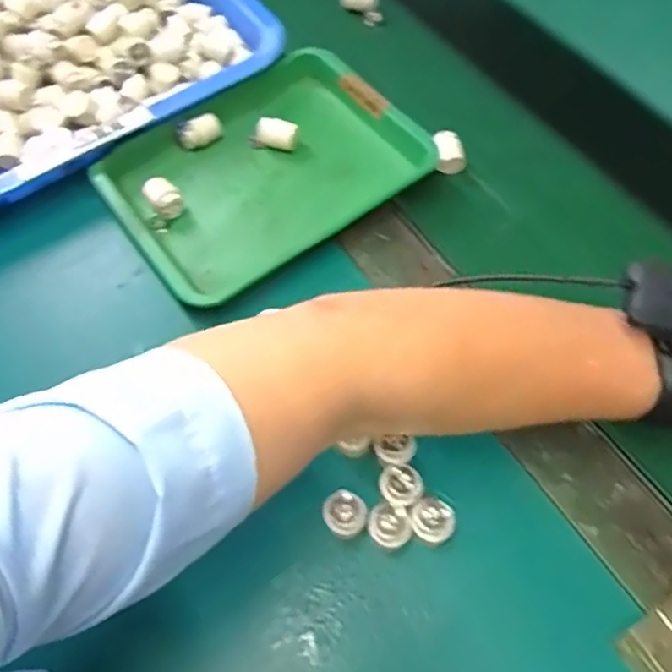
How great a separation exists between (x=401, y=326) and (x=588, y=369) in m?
0.102

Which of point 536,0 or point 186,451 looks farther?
point 536,0

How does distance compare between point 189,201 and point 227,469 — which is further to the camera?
point 189,201

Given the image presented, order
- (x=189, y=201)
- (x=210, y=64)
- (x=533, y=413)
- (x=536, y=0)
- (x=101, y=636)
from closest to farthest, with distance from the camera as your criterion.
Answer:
1. (x=533, y=413)
2. (x=101, y=636)
3. (x=189, y=201)
4. (x=210, y=64)
5. (x=536, y=0)

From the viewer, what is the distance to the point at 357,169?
468 mm

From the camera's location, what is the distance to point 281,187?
47.6 centimetres

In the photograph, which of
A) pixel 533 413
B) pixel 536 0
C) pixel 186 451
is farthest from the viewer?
pixel 536 0

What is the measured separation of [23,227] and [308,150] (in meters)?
0.225

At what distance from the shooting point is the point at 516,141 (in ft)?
1.685

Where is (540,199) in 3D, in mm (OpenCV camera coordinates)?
(161, -109, 506)

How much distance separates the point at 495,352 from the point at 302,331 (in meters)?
0.089

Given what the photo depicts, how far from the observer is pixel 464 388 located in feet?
0.976

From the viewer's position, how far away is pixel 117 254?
1.466 feet

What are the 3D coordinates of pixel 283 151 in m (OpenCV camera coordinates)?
(-0.040, -0.142, 0.485)

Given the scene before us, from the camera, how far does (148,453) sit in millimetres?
215

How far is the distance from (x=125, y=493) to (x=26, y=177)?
32.0 centimetres

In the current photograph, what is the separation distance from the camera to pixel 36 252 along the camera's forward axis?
0.472 m

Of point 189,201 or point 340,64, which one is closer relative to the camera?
point 189,201

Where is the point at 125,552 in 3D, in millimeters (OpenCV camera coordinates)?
(-73, 74, 227)

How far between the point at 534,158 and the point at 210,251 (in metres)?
0.269

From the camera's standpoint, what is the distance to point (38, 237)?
1.552 feet

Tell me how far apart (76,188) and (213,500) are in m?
0.332

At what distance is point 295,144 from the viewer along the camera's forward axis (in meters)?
0.487
